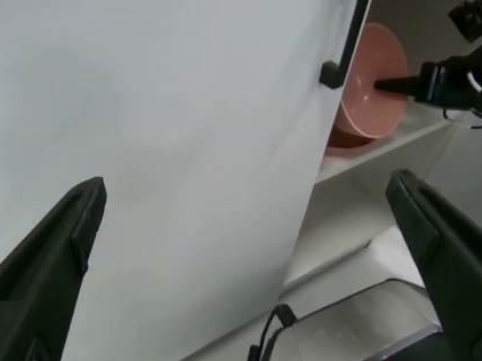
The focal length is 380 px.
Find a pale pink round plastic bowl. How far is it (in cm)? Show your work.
Position in the image: (372, 109)
Edges: (364, 136), (392, 35)
Size in the image = sqrt((392 - 364)^2 + (136 - 35)^2) = 105 px
Actual size: about 14.9 cm
Depth = focal length * actual size / size in the image = 380 * 14.9 / 105 = 53.9 cm
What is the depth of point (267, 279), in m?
0.571
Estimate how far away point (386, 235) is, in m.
0.939
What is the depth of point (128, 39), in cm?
21.4
